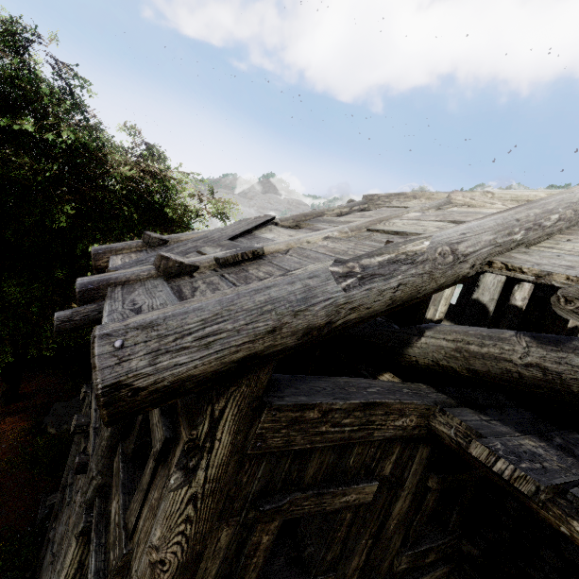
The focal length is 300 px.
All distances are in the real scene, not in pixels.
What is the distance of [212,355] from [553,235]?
376 centimetres

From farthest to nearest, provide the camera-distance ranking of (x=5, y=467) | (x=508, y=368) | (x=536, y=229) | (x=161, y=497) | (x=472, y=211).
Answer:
(x=5, y=467) > (x=472, y=211) > (x=536, y=229) > (x=508, y=368) > (x=161, y=497)

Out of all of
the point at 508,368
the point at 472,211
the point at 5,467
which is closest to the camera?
the point at 508,368

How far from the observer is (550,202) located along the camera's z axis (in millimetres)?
3413

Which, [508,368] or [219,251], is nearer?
[508,368]

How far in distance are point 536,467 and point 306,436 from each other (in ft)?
5.95

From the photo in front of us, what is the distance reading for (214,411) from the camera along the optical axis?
6.38 feet

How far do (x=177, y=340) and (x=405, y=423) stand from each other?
95.6 inches

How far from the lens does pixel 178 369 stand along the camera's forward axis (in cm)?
160

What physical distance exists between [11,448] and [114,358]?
1345 centimetres

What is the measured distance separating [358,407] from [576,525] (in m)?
1.67

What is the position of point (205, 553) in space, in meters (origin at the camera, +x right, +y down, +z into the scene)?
(-0.63, 1.98, 2.25)

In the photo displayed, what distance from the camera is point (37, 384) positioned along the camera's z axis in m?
14.4

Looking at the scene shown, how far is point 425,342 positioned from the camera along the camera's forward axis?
330cm

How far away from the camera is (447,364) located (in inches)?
122

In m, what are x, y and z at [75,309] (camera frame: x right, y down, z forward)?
(-2.12, 0.20, 2.96)

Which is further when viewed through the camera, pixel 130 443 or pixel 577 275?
pixel 130 443

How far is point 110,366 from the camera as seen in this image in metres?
1.49

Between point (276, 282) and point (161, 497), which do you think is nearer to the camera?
point (276, 282)

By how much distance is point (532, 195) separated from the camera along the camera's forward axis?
4.80 metres

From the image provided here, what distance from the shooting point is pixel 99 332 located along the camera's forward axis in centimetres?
157

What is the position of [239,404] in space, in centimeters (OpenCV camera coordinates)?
(-33, 75, 196)

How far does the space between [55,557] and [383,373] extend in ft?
21.3
